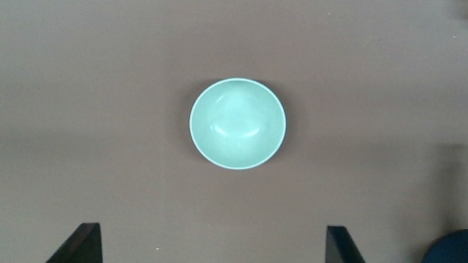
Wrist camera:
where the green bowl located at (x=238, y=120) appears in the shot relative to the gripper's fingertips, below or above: above
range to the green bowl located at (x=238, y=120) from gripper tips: 42.6 centimeters
